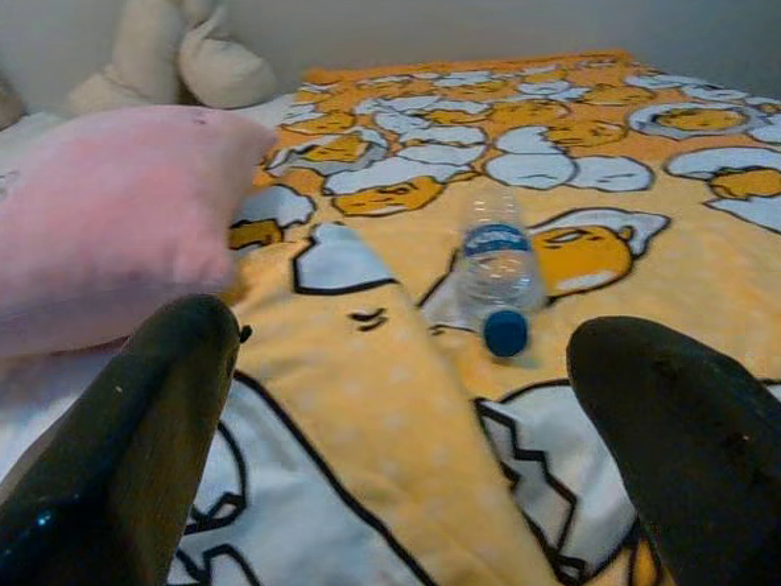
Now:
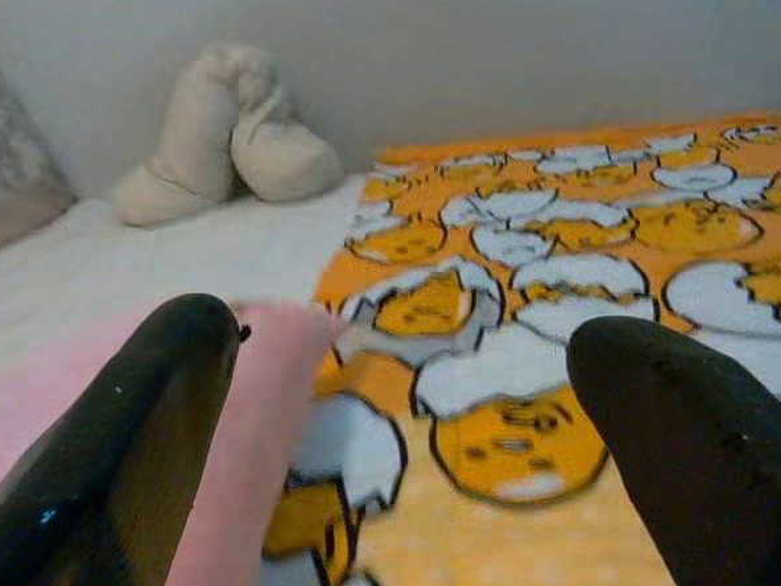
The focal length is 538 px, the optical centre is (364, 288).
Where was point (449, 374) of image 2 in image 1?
[347, 178]
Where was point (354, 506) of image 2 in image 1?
[283, 226]
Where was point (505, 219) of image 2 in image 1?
[401, 110]
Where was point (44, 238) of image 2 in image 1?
[3, 136]
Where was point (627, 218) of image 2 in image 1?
[488, 109]
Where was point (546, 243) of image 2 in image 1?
[427, 121]
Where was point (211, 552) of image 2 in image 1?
[208, 169]
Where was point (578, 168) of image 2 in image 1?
[464, 83]
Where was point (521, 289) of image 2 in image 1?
[402, 142]
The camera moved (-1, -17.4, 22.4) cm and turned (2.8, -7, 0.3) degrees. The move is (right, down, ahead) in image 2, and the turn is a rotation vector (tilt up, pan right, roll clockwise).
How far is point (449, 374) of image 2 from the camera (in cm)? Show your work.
Match in image 1: (347, 178)
Lens distortion: small
Without the rotation = (347, 178) rotated by (-2.8, 7, -0.3) degrees = (412, 205)
Parallax in y = 205 − 374 = -169 px
Pixels from centre = 205 − 288 = -83 px
Depth = (focal length × move down − pixels from centre × move ahead) ÷ parallax = (538 × (-17.4) − (-83) × 22.4) ÷ (-169) = (-9361.2 − (-1859.2)) ÷ (-169) = -7502 ÷ (-169) = 44.4 cm
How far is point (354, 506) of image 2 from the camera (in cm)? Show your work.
Match in image 1: (283, 226)
Lens distortion: small
Without the rotation = (283, 226) rotated by (-2.8, 7, -0.3) degrees = (349, 253)
Parallax in y = 253 − 506 = -253 px
Pixels from centre = 253 − 288 = -35 px
Depth = (focal length × move down − pixels from centre × move ahead) ÷ parallax = (538 × (-17.4) − (-35) × 22.4) ÷ (-253) = (-9361.2 − (-784)) ÷ (-253) = -8577.2 ÷ (-253) = 33.9 cm
